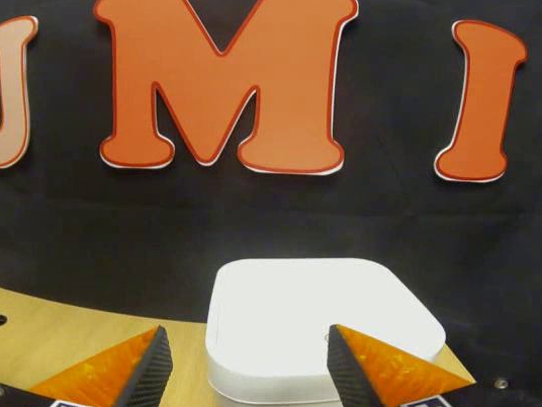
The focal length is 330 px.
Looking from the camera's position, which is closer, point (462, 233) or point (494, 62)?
point (494, 62)

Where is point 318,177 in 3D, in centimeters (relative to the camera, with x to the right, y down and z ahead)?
(6.7, -4.1, 45.0)

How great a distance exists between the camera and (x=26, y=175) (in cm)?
42.7

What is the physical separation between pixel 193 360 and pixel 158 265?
19.8 cm

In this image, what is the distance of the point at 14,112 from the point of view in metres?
0.367

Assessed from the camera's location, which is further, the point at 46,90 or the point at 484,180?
the point at 484,180

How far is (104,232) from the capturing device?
0.484 metres

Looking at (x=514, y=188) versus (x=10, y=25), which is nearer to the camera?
(x=10, y=25)

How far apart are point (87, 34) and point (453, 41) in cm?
52.0

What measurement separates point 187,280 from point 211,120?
313 millimetres

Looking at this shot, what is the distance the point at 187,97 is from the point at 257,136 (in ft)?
0.355

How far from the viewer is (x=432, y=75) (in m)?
0.385

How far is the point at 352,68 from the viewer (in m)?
0.381

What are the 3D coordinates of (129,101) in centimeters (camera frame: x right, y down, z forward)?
(-18.6, -15.4, 38.1)

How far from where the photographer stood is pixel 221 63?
365 millimetres

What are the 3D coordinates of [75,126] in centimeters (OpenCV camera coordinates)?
(-28.3, -12.7, 39.4)

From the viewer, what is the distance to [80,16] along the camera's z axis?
12.46 inches

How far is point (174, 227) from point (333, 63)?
1.159 ft

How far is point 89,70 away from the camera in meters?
0.356

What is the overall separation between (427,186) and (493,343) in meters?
0.489

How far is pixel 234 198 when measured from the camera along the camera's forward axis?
0.460 m
